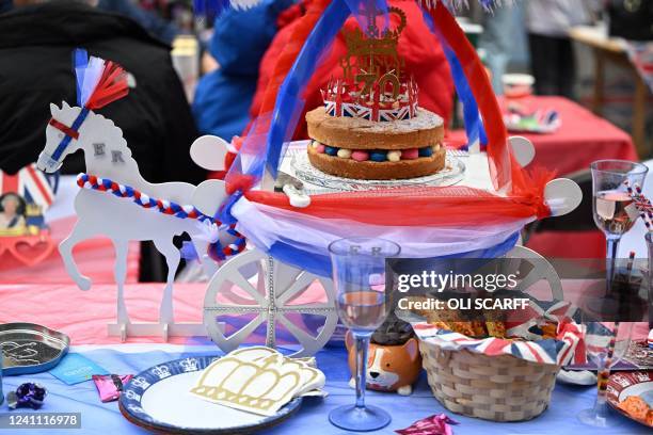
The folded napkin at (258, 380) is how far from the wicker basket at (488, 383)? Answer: 0.27 m
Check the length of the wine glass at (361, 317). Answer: 0.21 m
